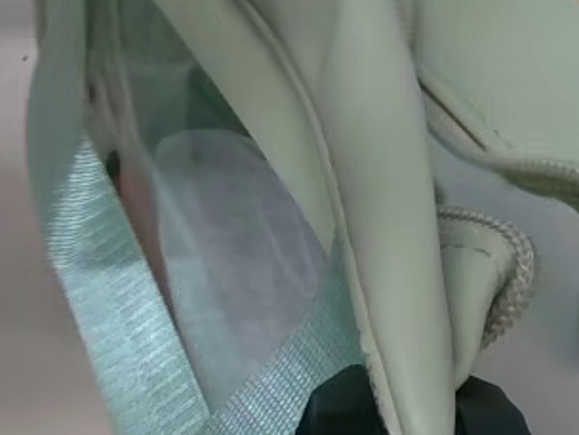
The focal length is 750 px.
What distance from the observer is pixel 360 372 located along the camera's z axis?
0.081m

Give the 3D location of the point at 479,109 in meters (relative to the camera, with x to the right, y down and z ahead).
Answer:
(0.027, -0.015, 0.110)

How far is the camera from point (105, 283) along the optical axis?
19.7 cm

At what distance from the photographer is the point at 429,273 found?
0.264 feet

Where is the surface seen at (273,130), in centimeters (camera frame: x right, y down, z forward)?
(-0.2, -1.3, 11.5)

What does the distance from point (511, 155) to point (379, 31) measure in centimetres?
2.4

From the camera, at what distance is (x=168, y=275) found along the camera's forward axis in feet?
0.635

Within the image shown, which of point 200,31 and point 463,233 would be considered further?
point 200,31

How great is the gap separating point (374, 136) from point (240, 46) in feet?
0.132

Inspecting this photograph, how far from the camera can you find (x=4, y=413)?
0.799ft

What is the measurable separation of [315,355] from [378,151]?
28 mm

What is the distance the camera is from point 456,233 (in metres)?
0.088

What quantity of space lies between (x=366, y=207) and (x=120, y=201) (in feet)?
0.400

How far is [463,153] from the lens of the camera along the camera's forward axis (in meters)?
0.105

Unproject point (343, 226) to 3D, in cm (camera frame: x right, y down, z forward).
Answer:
(0.7, 0.1, 9.1)

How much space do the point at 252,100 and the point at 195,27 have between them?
23mm

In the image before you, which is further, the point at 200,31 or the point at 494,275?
the point at 200,31

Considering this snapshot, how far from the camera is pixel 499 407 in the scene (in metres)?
0.074

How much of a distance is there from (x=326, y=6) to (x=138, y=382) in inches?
4.52

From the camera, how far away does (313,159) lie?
0.106 m
